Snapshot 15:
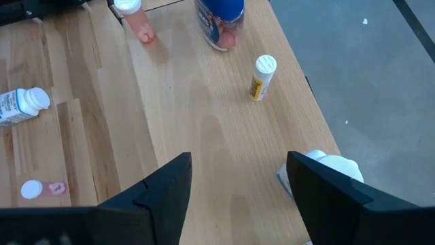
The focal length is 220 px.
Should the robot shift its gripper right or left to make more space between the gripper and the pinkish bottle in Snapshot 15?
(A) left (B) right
(B)
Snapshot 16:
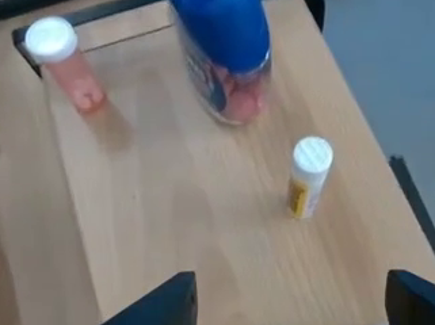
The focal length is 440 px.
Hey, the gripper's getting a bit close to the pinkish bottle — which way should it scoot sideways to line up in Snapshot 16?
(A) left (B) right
(A)
